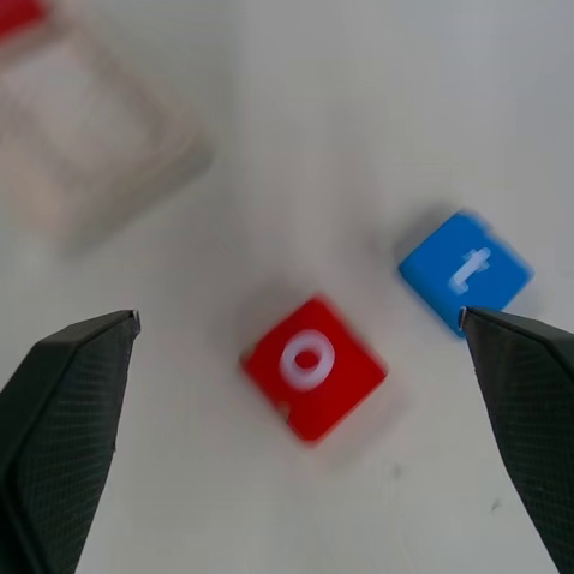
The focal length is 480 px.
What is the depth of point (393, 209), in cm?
16.0
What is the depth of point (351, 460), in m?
0.131
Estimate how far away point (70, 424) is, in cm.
7.0
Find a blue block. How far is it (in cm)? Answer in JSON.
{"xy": [462, 267], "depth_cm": 14.6}
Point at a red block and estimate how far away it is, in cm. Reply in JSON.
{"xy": [311, 366], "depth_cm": 13.5}
